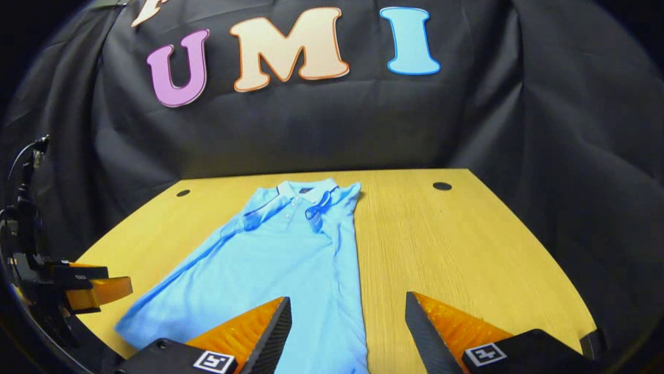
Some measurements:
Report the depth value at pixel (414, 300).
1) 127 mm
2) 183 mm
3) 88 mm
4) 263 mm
1
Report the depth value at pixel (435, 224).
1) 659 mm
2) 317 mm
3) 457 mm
3
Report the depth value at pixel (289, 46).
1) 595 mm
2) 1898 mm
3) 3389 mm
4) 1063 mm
1
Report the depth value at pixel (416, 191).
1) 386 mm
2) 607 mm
2
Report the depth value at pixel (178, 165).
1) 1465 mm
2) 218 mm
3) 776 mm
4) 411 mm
3
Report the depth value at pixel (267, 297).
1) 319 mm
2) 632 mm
1
